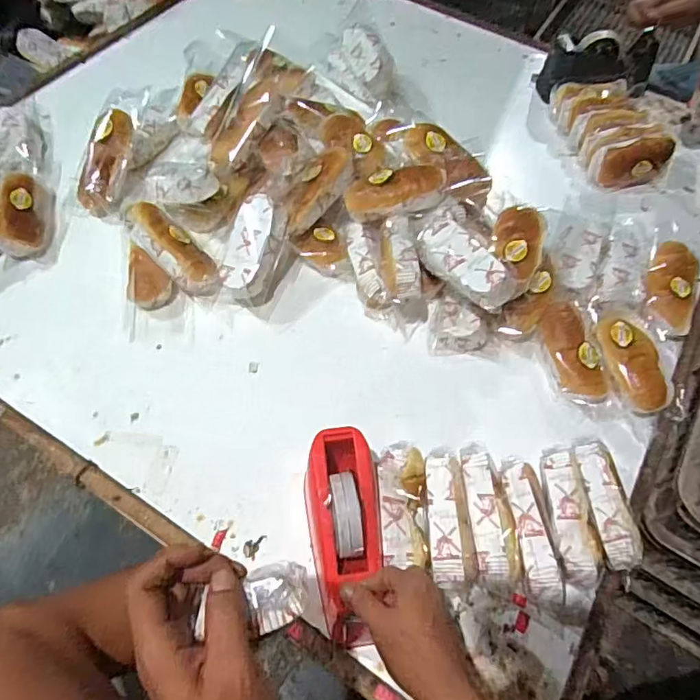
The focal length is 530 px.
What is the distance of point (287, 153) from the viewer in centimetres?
79.1

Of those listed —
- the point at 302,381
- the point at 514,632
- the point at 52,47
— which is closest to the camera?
the point at 514,632

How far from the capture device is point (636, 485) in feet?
2.126

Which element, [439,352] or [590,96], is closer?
[439,352]

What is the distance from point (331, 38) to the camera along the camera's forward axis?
1069 mm

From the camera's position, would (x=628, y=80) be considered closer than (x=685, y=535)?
No

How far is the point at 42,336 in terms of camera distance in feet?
2.396

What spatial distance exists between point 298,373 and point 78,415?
0.281m

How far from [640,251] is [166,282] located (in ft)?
2.330

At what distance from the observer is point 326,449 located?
21.93 inches

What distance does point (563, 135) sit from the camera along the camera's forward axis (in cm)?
99.9

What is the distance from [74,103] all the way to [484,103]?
2.625 ft

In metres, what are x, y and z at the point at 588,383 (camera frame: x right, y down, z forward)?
(0.303, 0.043, 0.676)

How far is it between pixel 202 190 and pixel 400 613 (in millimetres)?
597

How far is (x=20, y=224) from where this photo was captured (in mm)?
783

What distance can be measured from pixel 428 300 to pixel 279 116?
35.4 centimetres

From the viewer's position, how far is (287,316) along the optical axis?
756mm

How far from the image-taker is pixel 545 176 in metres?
0.981

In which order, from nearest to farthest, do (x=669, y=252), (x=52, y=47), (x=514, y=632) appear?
(x=514, y=632)
(x=669, y=252)
(x=52, y=47)

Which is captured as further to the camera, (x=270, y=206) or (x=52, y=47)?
(x=52, y=47)

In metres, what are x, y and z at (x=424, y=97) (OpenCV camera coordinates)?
(0.154, -0.523, 1.099)

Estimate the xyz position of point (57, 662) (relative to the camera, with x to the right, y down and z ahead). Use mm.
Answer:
(-251, 269, 458)

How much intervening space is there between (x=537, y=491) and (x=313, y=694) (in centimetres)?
45.1
